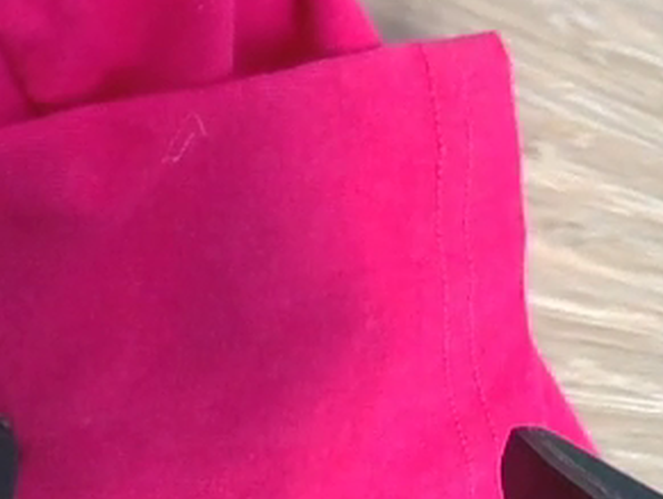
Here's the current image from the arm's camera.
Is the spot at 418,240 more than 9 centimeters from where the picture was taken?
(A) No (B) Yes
B
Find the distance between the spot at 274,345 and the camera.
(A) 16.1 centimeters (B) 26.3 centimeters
A
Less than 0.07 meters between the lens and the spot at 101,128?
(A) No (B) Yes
A
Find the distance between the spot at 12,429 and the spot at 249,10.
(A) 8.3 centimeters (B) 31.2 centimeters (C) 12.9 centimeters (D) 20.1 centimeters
A
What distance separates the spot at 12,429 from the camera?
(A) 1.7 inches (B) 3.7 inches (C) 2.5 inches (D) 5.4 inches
D
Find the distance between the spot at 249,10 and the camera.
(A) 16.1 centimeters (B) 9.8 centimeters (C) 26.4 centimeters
A
